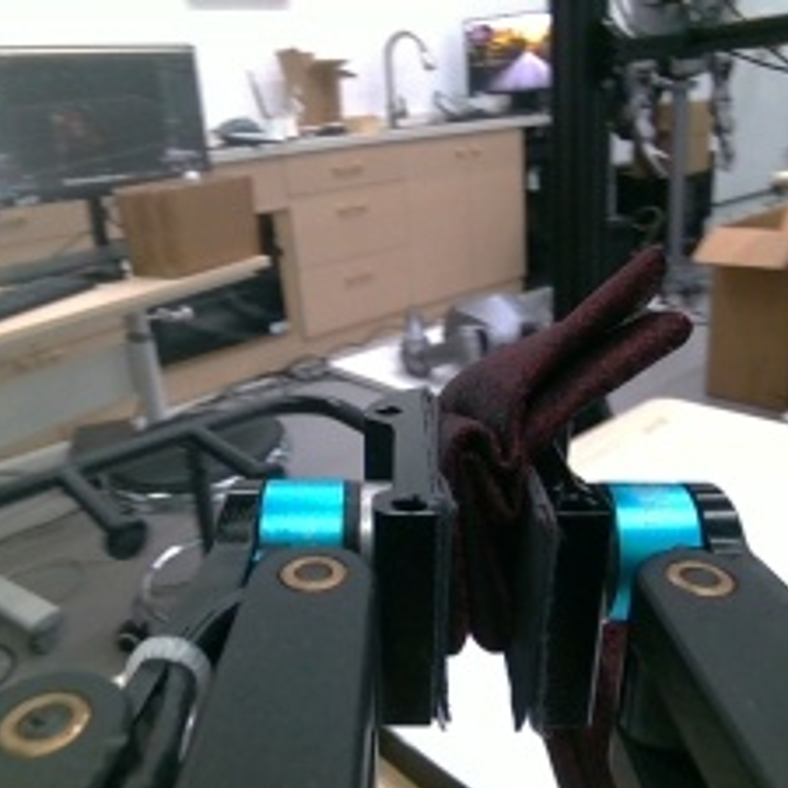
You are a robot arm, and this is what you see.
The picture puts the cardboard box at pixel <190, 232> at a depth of 155cm.
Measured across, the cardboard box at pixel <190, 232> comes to 19cm.
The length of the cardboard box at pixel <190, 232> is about 27cm.
